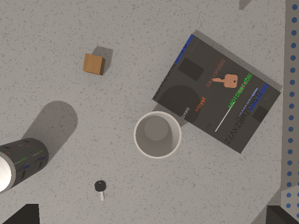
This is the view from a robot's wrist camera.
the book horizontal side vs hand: right
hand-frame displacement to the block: left by 10.1 cm / up by 11.7 cm / forward by 31.7 cm
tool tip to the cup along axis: 34.2 cm
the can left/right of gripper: left
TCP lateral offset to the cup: right by 0.7 cm
